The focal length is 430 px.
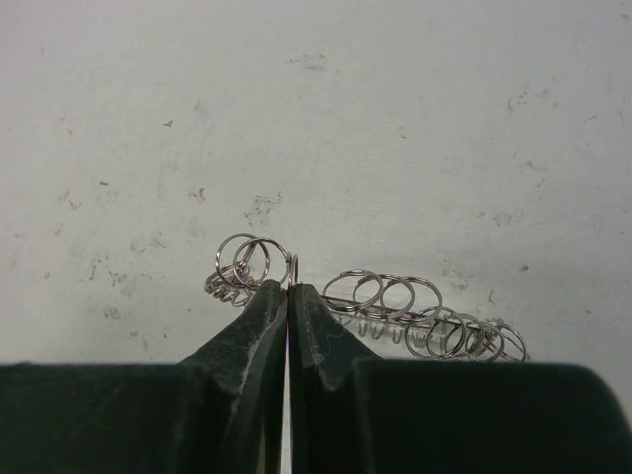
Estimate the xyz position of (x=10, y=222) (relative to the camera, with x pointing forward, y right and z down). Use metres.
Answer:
(0.468, -0.348, -0.016)

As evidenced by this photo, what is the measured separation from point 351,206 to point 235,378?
10.98 inches

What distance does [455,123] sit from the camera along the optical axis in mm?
329

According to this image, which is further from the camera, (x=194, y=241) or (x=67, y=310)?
(x=67, y=310)

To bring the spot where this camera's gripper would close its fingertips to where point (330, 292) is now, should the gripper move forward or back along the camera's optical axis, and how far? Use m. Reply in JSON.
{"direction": "forward", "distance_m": 0.174}

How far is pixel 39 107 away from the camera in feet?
1.681

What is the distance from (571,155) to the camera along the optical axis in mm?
296

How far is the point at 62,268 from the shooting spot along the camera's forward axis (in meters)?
0.421

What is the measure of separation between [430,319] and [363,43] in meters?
0.244

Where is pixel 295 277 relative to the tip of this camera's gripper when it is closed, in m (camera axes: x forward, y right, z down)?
(0.182, -0.006, 0.014)

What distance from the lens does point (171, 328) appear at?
35.9cm

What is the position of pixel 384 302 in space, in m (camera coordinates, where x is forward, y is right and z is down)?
(0.308, 0.048, 0.047)

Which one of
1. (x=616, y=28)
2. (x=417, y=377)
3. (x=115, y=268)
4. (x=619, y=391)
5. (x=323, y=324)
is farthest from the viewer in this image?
(x=115, y=268)

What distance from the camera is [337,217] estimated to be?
33.9 cm

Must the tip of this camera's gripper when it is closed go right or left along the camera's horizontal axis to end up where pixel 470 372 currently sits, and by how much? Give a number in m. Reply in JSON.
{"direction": "right", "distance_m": 0.022}

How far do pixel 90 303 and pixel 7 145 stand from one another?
273mm

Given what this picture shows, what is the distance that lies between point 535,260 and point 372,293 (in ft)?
0.358

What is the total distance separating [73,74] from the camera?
50.8cm

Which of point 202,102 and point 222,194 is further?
point 202,102

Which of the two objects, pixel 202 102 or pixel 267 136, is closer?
pixel 267 136

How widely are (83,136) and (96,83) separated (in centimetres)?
7.0

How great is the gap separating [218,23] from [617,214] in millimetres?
401

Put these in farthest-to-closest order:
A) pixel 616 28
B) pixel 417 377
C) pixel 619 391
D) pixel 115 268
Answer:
1. pixel 115 268
2. pixel 616 28
3. pixel 619 391
4. pixel 417 377

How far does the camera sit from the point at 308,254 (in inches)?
13.30

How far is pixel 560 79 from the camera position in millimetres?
313

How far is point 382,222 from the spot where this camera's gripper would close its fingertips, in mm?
189

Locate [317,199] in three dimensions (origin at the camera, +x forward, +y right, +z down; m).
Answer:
(0.349, 0.001, -0.030)
